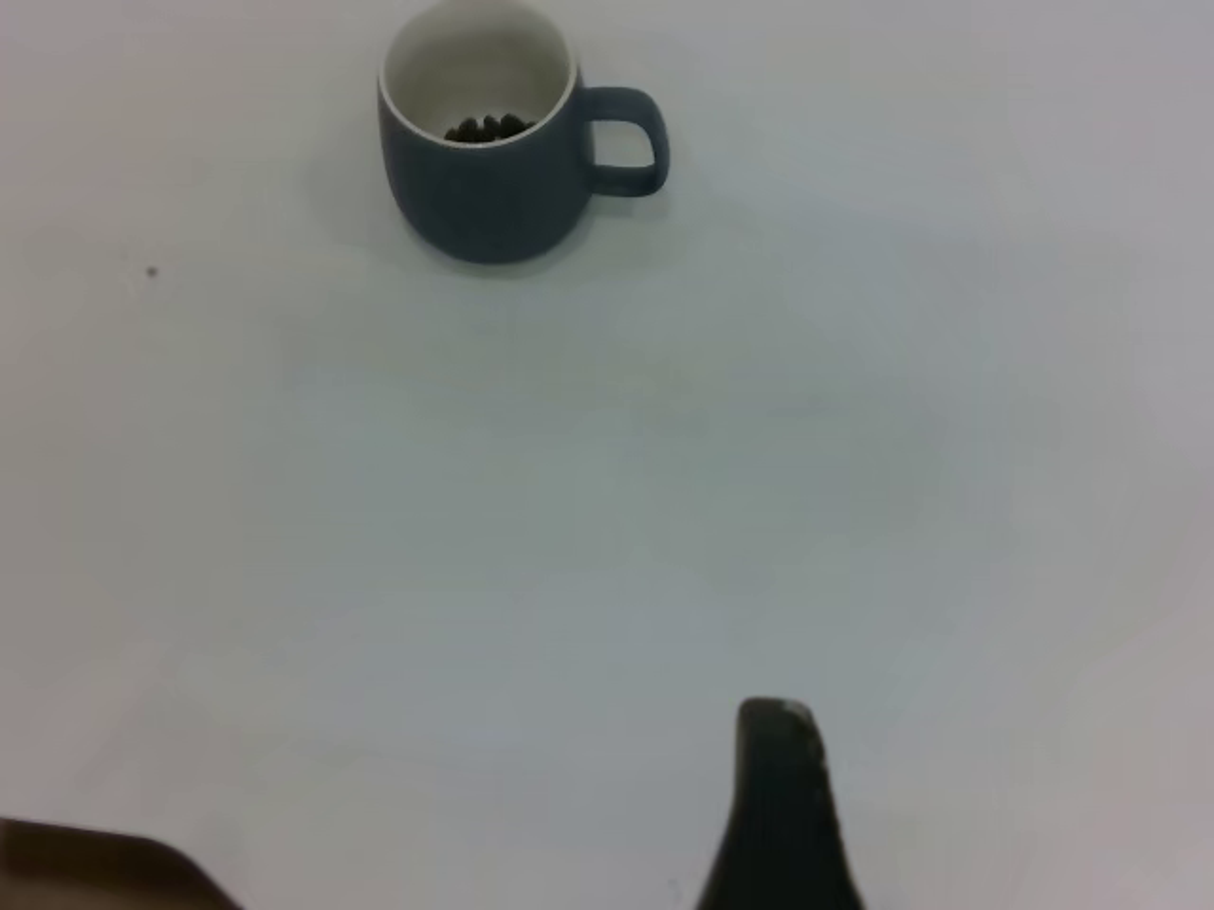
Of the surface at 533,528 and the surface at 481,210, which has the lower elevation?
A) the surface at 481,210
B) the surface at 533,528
B
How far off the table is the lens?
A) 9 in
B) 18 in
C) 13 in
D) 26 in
B
